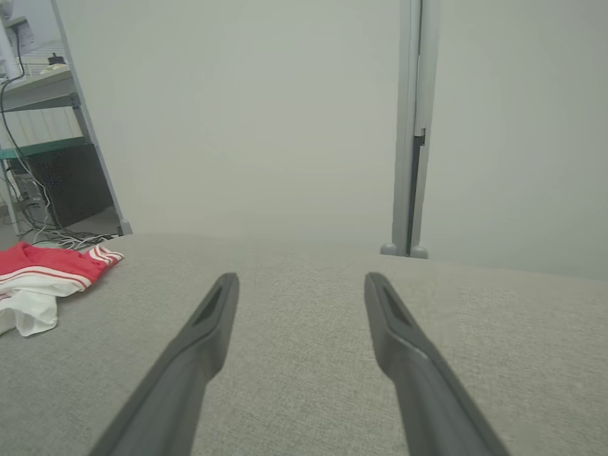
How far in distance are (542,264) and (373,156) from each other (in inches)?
16.57

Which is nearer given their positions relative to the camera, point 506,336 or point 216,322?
point 216,322

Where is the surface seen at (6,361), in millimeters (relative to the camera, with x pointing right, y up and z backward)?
(-292, -130, -279)

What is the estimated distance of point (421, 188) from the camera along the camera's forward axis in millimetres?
712

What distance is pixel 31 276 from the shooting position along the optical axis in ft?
1.158

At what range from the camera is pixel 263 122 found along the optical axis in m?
0.808

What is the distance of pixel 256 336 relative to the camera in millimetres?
279

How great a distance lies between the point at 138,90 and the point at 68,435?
959mm

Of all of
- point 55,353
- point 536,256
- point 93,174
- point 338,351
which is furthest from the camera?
point 93,174

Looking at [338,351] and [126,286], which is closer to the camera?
[338,351]

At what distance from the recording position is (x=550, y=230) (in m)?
0.628

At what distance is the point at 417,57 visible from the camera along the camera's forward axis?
2.086ft

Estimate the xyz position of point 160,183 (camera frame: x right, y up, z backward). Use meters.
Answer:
(-0.472, 0.145, -1.024)

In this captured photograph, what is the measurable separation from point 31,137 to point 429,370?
10.740ft

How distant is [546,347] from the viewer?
249 millimetres

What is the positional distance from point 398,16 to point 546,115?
12.83 inches

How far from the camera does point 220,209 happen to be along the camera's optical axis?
966 mm

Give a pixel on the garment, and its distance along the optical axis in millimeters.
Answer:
[9,289], 343 millimeters
